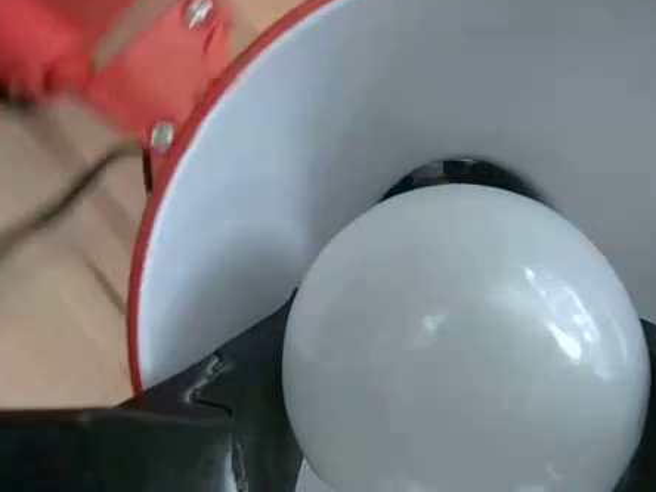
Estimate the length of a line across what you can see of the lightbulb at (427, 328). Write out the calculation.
True span ~ 5.6 cm
Opposite edges: (285, 328), (641, 328)
Apparent span = 641 - 285 = 356 px
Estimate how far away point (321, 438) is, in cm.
7.0
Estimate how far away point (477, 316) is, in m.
0.069
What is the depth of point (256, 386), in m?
0.066
